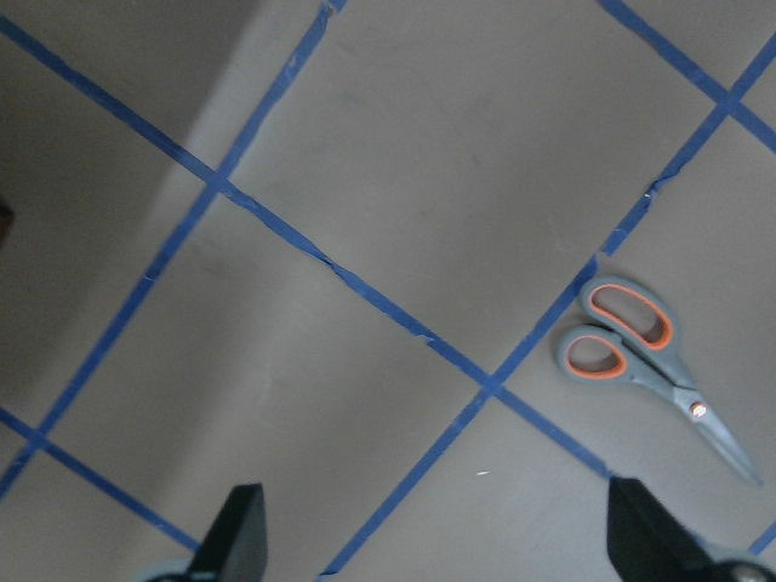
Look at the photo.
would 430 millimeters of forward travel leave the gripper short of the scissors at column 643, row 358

no

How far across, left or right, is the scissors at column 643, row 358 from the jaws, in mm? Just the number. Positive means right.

164

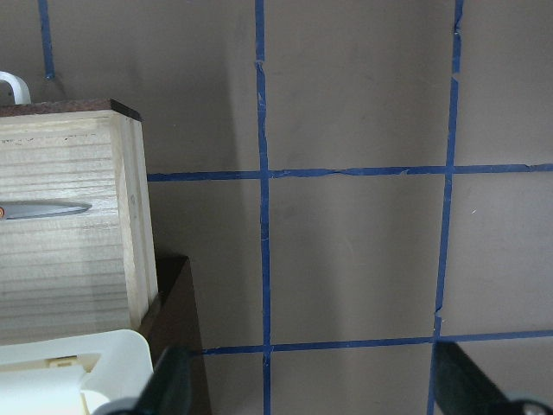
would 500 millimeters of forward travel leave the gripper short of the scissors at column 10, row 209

no

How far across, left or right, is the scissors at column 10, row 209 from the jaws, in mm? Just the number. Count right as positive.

-265

